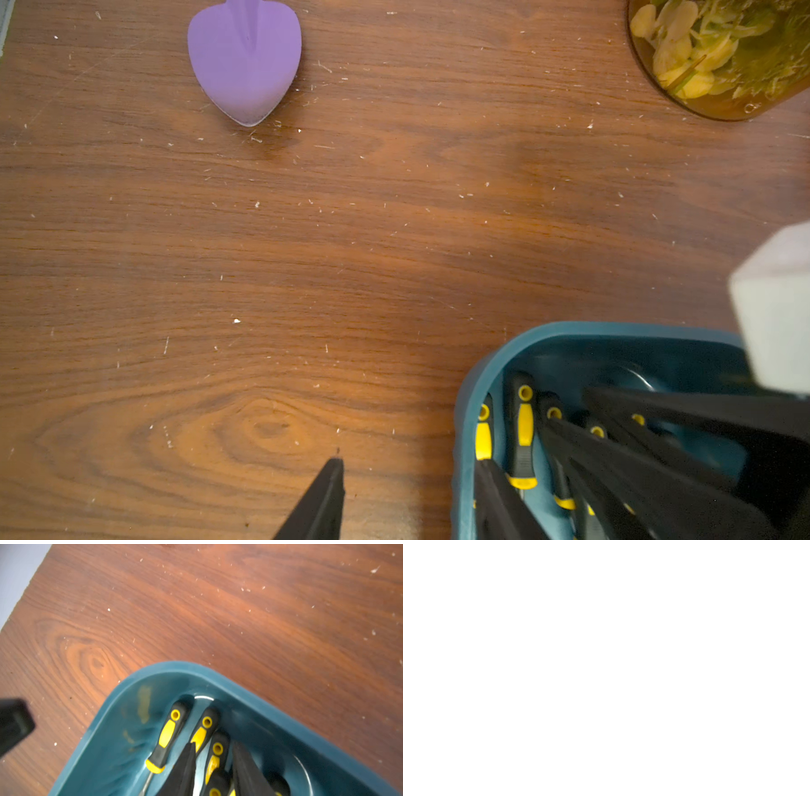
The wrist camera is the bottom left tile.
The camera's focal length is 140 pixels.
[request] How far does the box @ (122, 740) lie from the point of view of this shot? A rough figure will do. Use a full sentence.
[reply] The picture puts the box @ (122, 740) at a depth of 4in.
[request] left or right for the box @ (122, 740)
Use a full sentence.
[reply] To grasp the box @ (122, 740), the jaws have to slide left.
